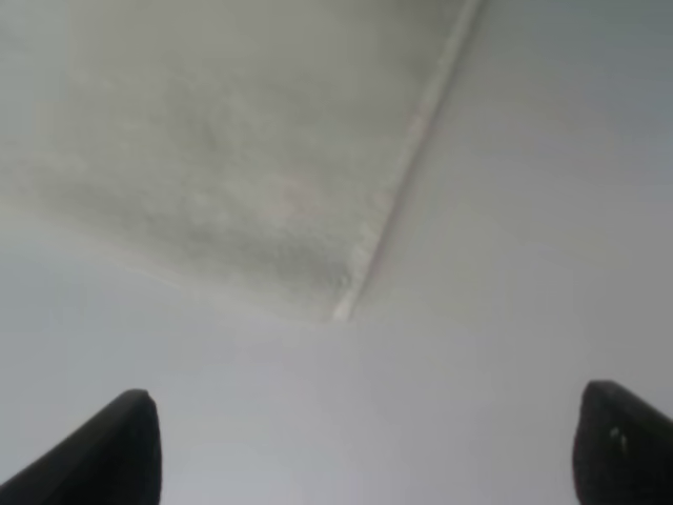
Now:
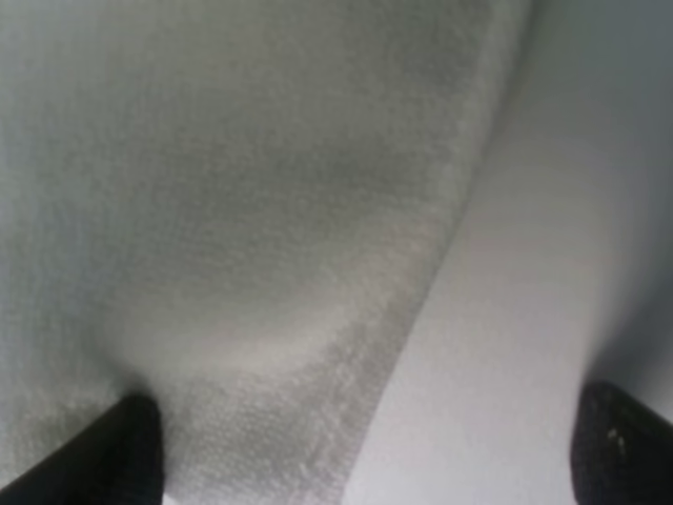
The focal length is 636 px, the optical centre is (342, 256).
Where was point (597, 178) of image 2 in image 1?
[498, 124]
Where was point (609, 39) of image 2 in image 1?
[509, 60]
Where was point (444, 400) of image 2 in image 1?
[408, 234]
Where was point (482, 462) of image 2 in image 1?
[422, 275]
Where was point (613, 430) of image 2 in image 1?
on the gripper
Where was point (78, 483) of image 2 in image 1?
on the gripper
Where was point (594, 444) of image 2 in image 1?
on the gripper
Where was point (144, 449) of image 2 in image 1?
on the gripper
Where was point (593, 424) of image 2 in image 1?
on the gripper
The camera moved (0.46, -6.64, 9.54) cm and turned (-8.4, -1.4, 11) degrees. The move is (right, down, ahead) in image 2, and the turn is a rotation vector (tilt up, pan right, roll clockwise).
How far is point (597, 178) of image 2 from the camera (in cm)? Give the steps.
In image 1: (498, 124)
Lens distortion: small
With the camera's turn undone = (498, 124) rotated by (8.4, 1.4, -11) degrees = (483, -9)
Shift in y = -9 - 178 = -187 px
Pixels from centre = -9 - 256 = -265 px
Depth = (focal length · move down - pixels from centre · move ahead) / shift = (636 · (-6.64) - (-265) · 9.54) / (-187) = (-4223.04 - (-2528.1)) / (-187) = -1694.94 / (-187) = 9.1 cm
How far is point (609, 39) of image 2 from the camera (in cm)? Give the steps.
In image 1: (509, 60)
Lens distortion: small
With the camera's turn undone = (509, 60) rotated by (8.4, 1.4, -11) degrees = (484, -82)
Shift in x = 484 - 609 = -125 px
Pixels from centre = 484 - 342 = 142 px
Depth = (focal length · move right - pixels from centre · move ahead) / shift = (636 · 0.46 - 142 · 9.54) / (-125) = (292.56 - 1354.68) / (-125) = -1062.12 / (-125) = 8.5 cm
